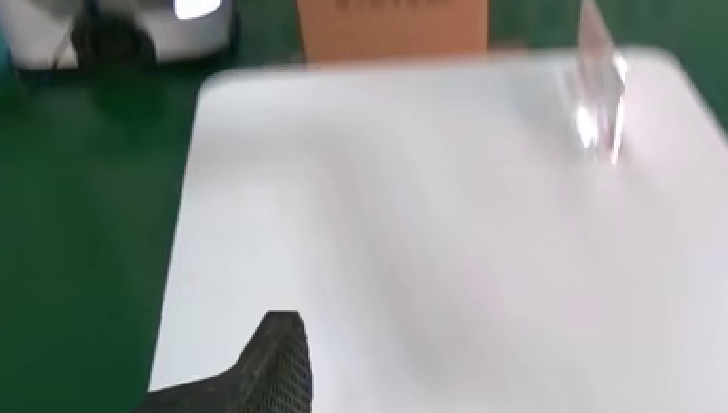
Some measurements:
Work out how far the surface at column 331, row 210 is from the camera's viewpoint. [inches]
31.6 inches
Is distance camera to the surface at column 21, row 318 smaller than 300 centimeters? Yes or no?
Yes
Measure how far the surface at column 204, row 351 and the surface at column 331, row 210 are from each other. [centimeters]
18.8 centimeters
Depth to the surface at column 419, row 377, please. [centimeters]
63.8 centimeters
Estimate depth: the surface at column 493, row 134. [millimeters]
864 millimeters
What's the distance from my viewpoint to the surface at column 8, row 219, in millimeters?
1862 millimeters
